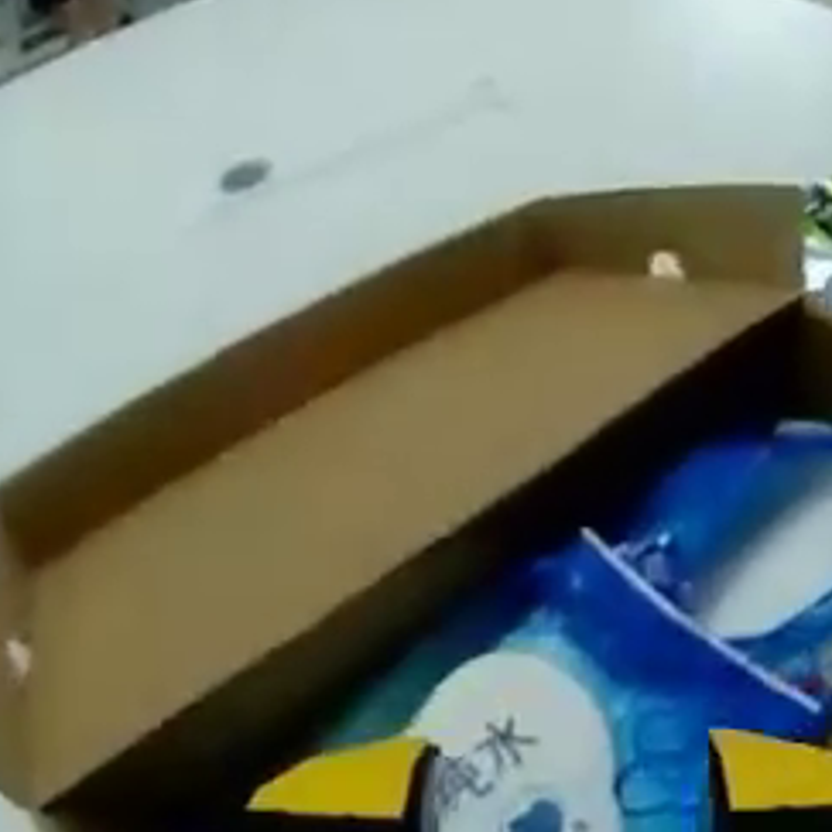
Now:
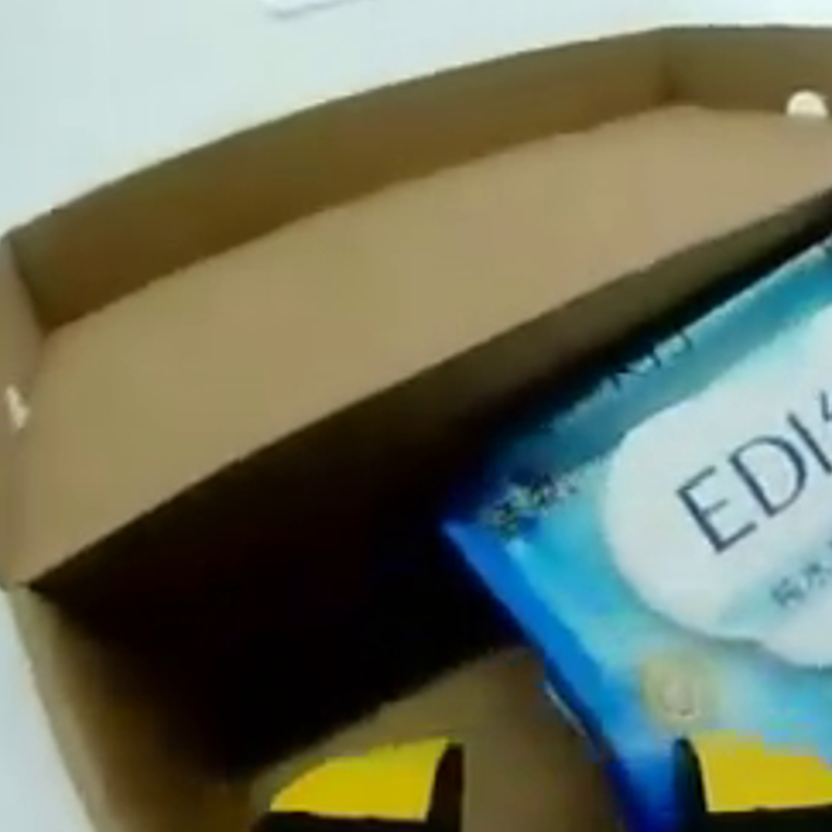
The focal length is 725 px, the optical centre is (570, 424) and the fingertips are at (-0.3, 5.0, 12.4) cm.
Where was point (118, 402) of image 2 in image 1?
[102, 640]
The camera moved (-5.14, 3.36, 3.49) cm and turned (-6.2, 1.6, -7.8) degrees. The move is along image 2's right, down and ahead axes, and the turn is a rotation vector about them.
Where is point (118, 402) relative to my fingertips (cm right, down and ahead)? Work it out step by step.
In image 1: (102, 640)
Lens distortion: too large to triangulate
Depth ≈ 14.2 cm
Right of the camera ≈ -10.3 cm
Down from the camera ≈ -0.5 cm
Offset = (right, down, depth) - fingertips = (-10.3, -0.5, 14.2) - (-0.3, 5.0, 12.4) = (-10.0, -5.5, 1.8) cm
Would closing now pinch that exact spot? no
